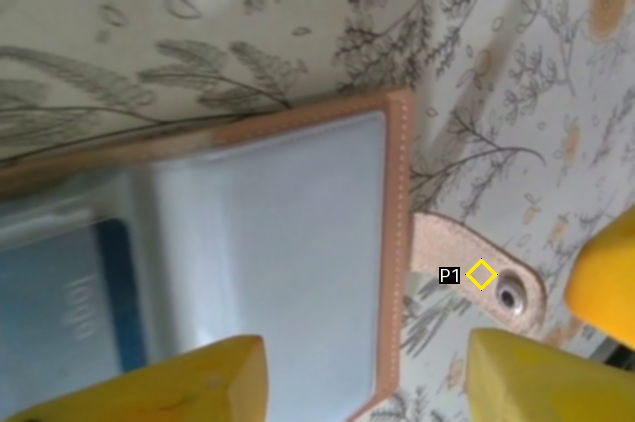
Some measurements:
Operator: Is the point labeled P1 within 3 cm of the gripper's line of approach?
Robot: No
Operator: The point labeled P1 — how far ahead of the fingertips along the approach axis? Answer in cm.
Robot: 5.6 cm
